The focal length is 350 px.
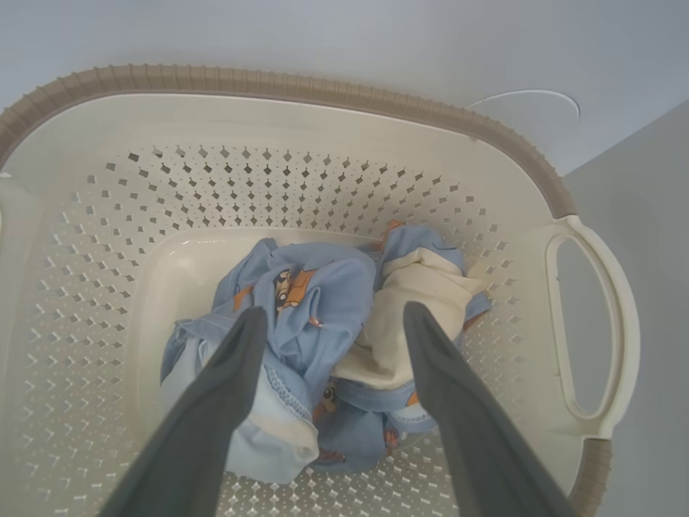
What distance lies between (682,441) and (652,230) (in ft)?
0.657

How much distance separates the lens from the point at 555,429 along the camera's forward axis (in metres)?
0.209

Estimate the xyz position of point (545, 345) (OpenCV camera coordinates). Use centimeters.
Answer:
(12.9, 5.6, 22.7)

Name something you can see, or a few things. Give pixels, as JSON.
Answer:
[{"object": "basket", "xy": [245, 79]}, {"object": "clothes", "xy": [324, 284]}]

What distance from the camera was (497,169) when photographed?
21.1 cm

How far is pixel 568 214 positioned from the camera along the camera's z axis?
7.84 inches

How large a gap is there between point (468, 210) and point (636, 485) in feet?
0.950

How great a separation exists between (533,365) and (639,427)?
6.99 inches

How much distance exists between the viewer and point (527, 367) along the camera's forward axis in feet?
0.784

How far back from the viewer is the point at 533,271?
23.1cm

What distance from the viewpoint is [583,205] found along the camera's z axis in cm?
35.6

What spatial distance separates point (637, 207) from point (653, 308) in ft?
0.333

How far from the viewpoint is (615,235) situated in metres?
0.346

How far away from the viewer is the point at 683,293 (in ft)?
1.117

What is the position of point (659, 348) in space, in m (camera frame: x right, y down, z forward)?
(0.299, 0.086, 0.327)
